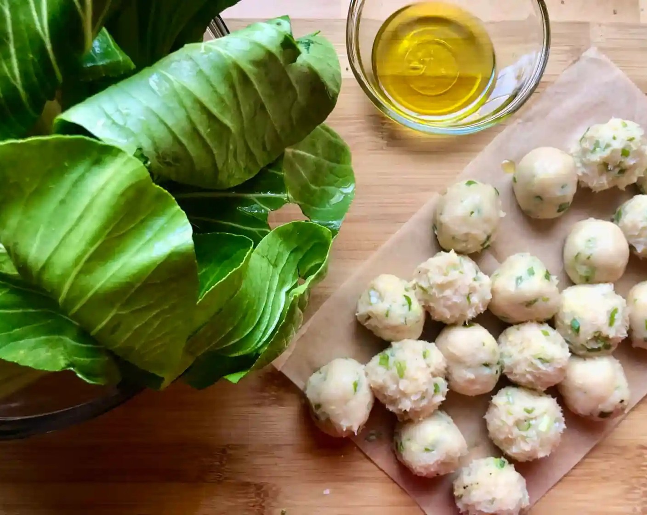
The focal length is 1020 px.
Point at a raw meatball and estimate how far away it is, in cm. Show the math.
Position in the image: (409, 378)
Endpoints: (382, 351), (437, 407)
Span in the image = sqrt((437 - 382)^2 + (407 - 351)^2) = 78 px
Real span: about 3.8 cm
Distance = focal length * real span / span in the image = 1020 * 3.8 / 78 = 49.7 cm
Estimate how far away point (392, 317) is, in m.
0.493
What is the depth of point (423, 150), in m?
0.520
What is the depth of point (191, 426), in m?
0.493
